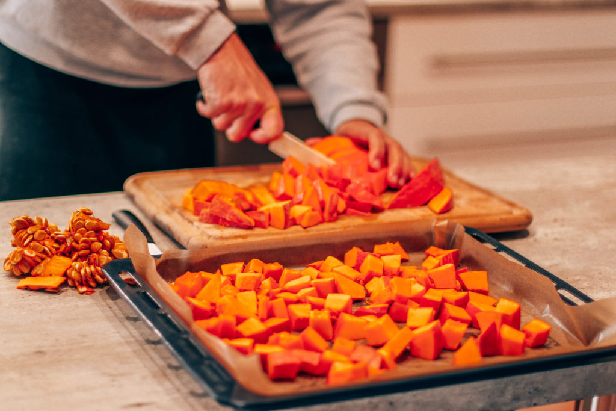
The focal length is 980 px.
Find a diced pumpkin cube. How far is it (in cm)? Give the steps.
Position in the image: (345, 373)
Edge pixels: (327, 377), (366, 369)
Span in the image = √((366 − 327)² + (377 − 369)²) = 40 px
Actual span ≈ 3.0 cm
Distance = focal length × actual span / span in the image = 980 × 3.0 / 40 = 73.5 cm
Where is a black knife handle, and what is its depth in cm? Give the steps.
Position in the image: (130, 220)
Edge pixels: (113, 211), (153, 240)
Span in the image = √((153 − 113)² + (240 − 211)²) = 49 px
Actual span ≈ 5.1 cm
Distance = focal length × actual span / span in the image = 980 × 5.1 / 49 = 102.0 cm
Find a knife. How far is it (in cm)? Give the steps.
Position in the image: (291, 147)
Edge pixels: (195, 97), (331, 165)
Span in the image = √((331 − 195)² + (165 − 97)²) = 152 px
Actual span ≈ 18.2 cm
Distance = focal length × actual span / span in the image = 980 × 18.2 / 152 = 117.3 cm
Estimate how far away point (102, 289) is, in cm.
89.9
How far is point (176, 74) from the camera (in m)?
1.234
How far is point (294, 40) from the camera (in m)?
1.366
